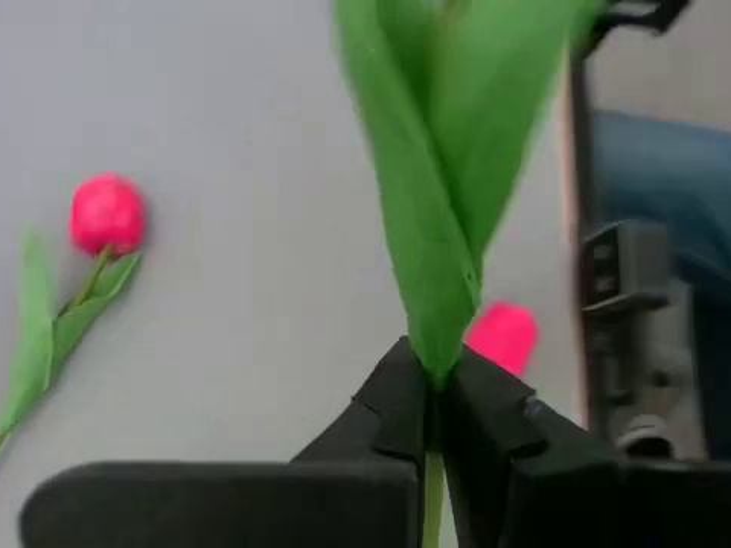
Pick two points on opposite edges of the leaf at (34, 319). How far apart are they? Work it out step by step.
Real size: about 8.5 cm
Endpoints: (20, 420), (45, 248)
Apparent size = sqrt((45 - 20)^2 + (420 - 248)^2) = 174 px
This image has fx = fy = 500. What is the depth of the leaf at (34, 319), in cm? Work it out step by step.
Depth = focal length * real size / apparent size = 500 * 8.5 / 174 = 24.4 cm
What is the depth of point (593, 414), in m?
0.28
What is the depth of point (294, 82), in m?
0.32
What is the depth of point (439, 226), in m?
0.09
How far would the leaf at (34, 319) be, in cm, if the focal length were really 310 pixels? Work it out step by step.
Depth = focal length * real size / apparent size = 310 * 8.5 / 174 = 15.1 cm
